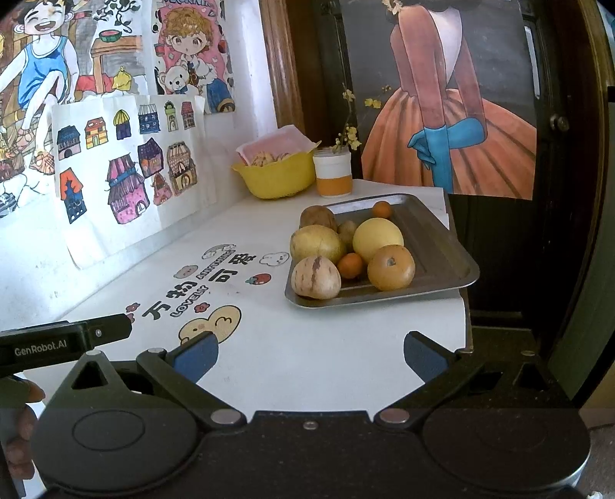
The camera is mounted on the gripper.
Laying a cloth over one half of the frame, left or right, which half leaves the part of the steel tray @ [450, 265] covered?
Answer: Right.
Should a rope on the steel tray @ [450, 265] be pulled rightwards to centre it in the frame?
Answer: No.
